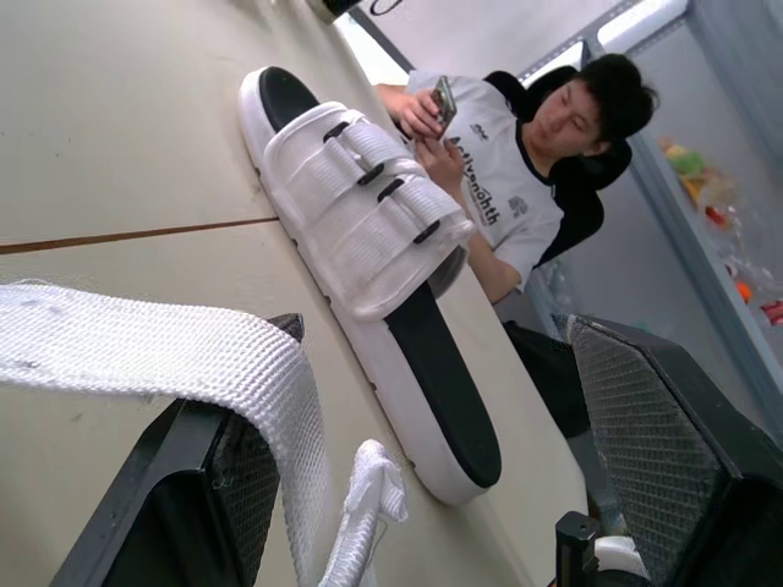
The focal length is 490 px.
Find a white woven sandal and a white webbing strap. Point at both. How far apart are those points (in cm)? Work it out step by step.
White woven sandal: pixel (379, 235), depth ≈ 23.9 cm
White webbing strap: pixel (71, 341), depth ≈ 7.1 cm
Difference in the image plane ≈ 5.5 cm
Depth difference = 23.9 - 7.1 = 16.8 cm
Distance = √(difference in the image plane² + depth difference²) = √(5.5² + 16.8²) = 17.7 cm
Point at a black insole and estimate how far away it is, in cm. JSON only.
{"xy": [420, 330], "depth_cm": 26.9}
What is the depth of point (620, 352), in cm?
8.3
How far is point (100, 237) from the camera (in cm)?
15.0
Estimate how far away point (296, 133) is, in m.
0.241
